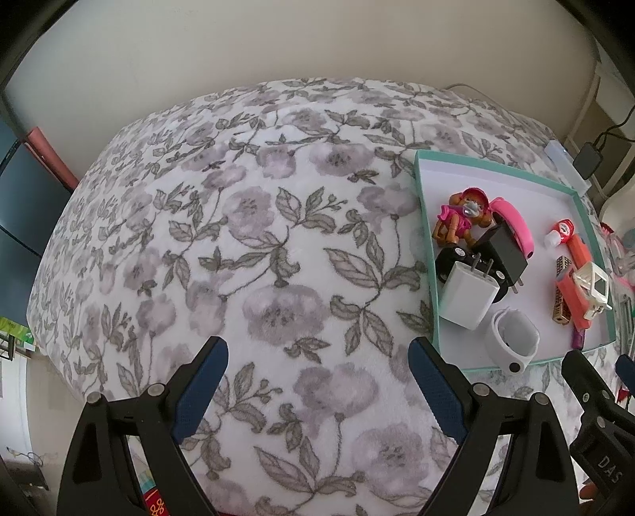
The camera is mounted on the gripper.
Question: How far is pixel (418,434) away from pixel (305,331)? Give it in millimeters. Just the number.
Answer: 134

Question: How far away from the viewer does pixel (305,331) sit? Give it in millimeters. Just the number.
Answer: 205

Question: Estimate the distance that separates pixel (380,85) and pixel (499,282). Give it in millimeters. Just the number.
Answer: 416

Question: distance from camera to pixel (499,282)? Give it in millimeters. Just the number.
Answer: 163

